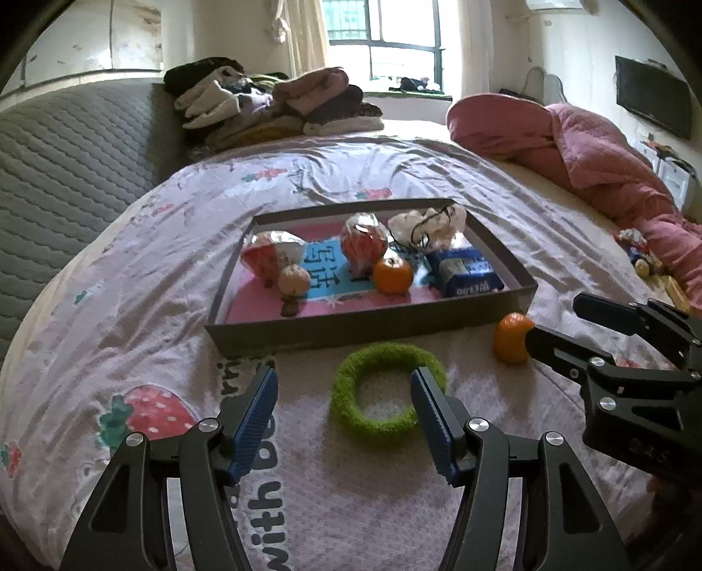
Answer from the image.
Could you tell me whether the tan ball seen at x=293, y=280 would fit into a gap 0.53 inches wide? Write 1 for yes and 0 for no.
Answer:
0
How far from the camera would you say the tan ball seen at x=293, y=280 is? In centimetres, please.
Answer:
Around 25.0 centimetres.
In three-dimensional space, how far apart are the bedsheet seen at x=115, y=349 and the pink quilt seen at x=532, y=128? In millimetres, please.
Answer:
Around 1108 millimetres.
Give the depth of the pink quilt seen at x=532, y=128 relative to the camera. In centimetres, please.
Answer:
Around 57.9 centimetres.
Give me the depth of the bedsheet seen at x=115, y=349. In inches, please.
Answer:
Around 8.6 inches.
